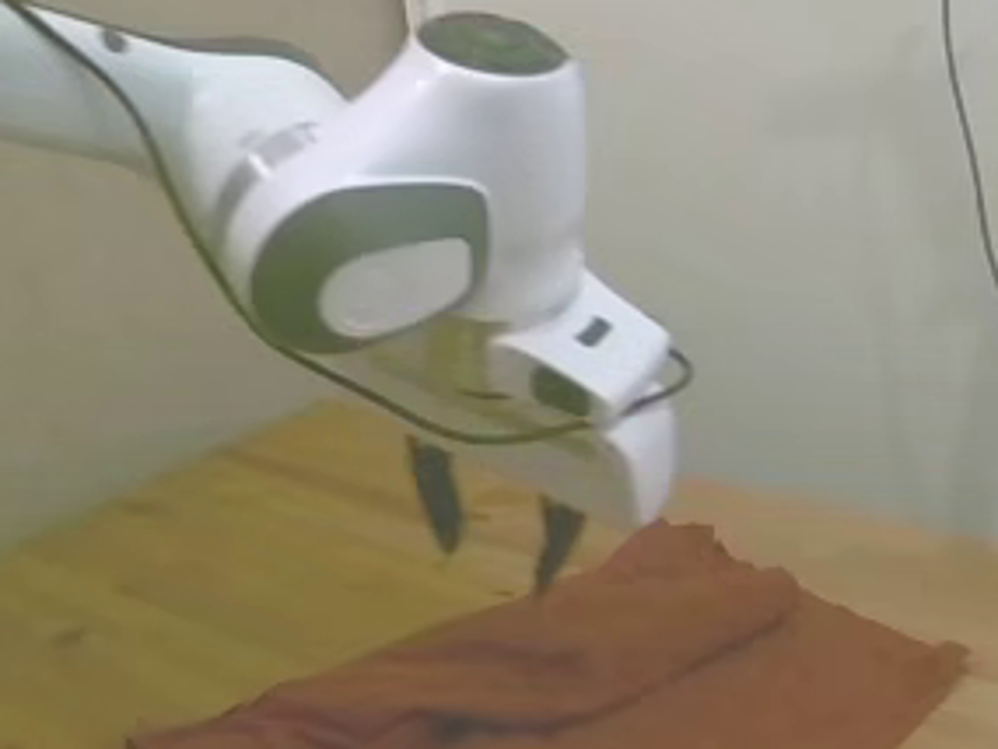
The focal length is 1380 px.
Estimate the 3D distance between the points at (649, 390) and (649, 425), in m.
0.018
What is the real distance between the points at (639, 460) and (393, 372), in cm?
15.3
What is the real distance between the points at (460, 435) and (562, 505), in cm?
6.6
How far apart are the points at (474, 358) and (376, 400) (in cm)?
12.2
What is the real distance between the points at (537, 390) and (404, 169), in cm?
14.4
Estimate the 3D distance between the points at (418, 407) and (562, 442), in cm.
9.3
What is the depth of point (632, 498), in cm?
69.1
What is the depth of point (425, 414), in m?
0.753
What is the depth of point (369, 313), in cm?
59.0
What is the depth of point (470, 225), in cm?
59.4
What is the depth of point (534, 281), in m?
0.650
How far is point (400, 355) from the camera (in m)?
0.743
